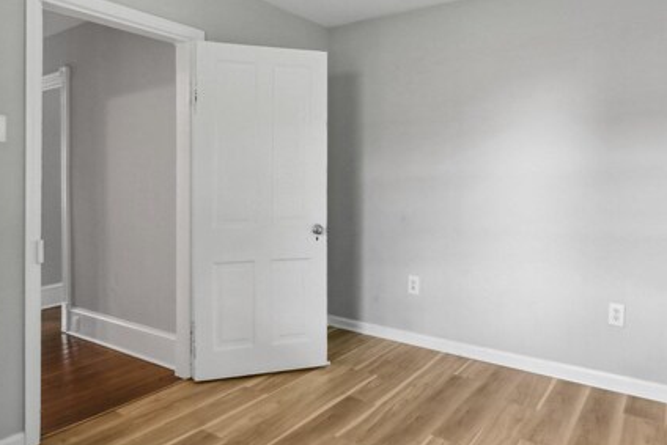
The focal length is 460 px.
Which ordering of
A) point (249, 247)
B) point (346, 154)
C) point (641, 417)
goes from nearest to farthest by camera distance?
point (641, 417), point (249, 247), point (346, 154)

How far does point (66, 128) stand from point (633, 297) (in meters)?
4.42

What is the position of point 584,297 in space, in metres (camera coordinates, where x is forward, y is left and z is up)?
(2.73, -1.55, -0.46)

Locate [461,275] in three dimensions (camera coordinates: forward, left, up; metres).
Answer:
(3.26, -0.93, -0.38)

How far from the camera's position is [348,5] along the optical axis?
3.28 meters

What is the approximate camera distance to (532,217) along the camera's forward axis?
2883 millimetres

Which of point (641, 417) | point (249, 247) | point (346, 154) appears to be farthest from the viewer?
point (346, 154)

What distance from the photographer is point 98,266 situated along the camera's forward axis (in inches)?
152

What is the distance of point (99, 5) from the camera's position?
2.39m

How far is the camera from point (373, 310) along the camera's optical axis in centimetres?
377

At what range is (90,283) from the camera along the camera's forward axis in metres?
3.94

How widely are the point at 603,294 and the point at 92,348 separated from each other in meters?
3.62

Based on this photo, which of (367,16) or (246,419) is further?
(367,16)

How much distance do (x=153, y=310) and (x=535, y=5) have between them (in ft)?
11.0

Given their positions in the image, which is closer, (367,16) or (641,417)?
(641,417)

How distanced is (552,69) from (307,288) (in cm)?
214

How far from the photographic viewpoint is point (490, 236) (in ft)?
10.1

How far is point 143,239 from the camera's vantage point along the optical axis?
353 centimetres

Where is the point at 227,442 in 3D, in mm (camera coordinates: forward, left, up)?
(2320, 481, -1021)

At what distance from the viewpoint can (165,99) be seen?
10.9 feet

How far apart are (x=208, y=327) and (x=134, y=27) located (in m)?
1.79

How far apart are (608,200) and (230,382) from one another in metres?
2.54
